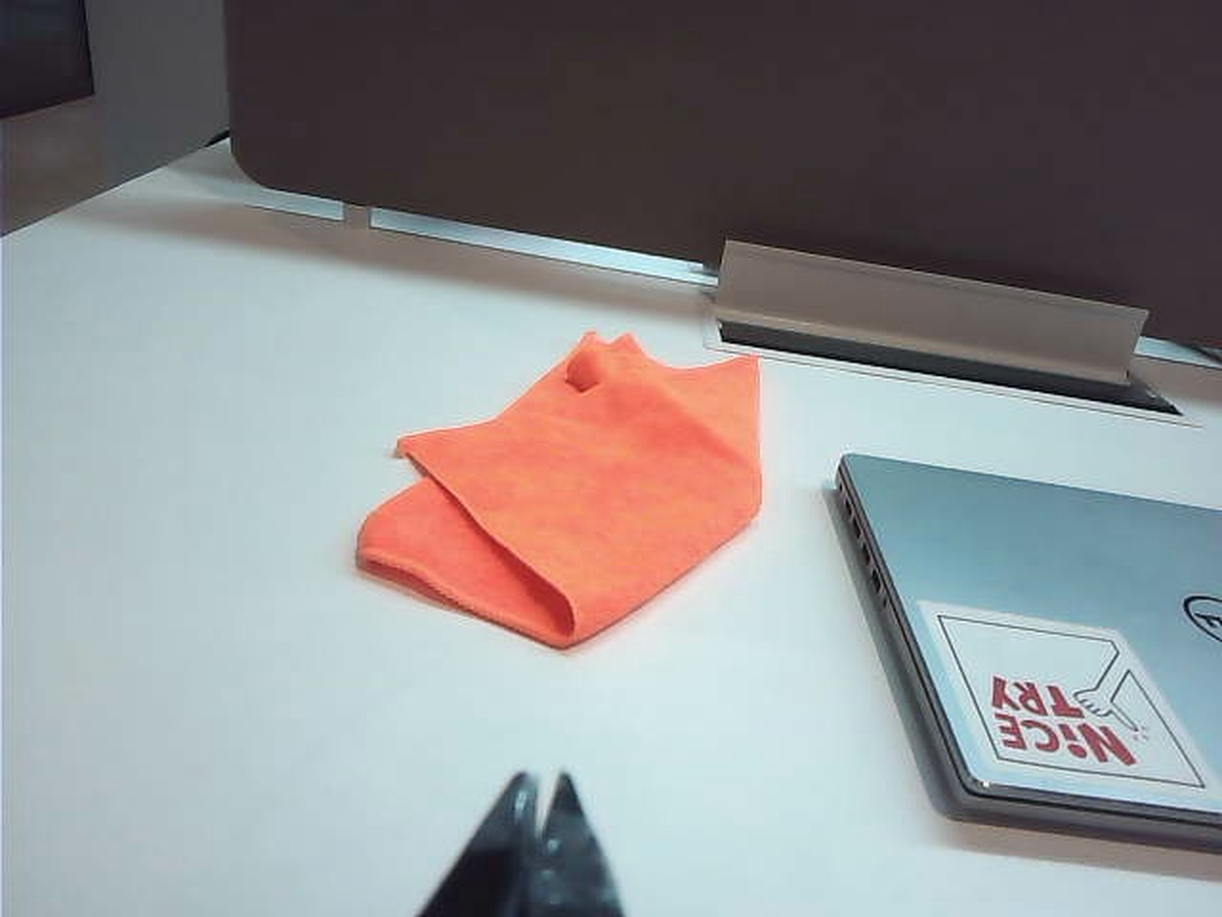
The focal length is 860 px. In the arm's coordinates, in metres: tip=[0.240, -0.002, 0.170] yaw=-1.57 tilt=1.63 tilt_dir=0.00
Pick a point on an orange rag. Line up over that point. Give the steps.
Orange rag: pixel (575, 493)
Spot straight below the gripper: below the picture
Gap right in the picture ≈ 0.001 m
Gap up in the picture ≈ 0.308 m
Picture right, in the arm's axes = (cos(yaw), sin(yaw)) = (cos(-1.57), sin(-1.57)) = (0.001, -1.000)
Picture up, in the arm's axes = (-sin(yaw), cos(yaw)) = (1.000, 0.001)
Move = gap right × picture right + gap up × picture up = 0.001 × (0.001, -1.000) + 0.308 × (1.000, 0.001) = (0.308, -0.001) m
Goal = tip + move = (0.240, -0.002) + (0.308, -0.001) = (0.548, -0.003) m
Length of the move = √(0.308² + (-0.001)²) = 0.308 m
Already lined up (within 0.02 m)? 0.308 ≥ 0.02, so no
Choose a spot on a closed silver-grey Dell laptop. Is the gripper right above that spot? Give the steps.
Closed silver-grey Dell laptop: pixel (1041, 633)
Spot straight below the gripper: below the picture
Gap right in the picture ≈ 0.201 m
Gap up in the picture ≈ 0.230 m
Picture right, in the arm's axes = (cos(yaw), sin(yaw)) = (cos(-1.57), sin(-1.57)) = (0.001, -1.000)
Picture up, in the arm's axes = (-sin(yaw), cos(yaw)) = (1.000, 0.001)
Move = gap right × picture right + gap up × picture up = 0.201 × (0.001, -1.000) + 0.230 × (1.000, 0.001) = (0.230, -0.201) m
Goal = tip + move = (0.240, -0.002) + (0.230, -0.201) = (0.470, -0.203) m
Length of the move = √(0.230² + (-0.201)²) = 0.305 m
Lined up (within 0.02 m)? 0.305 ≥ 0.02, so no
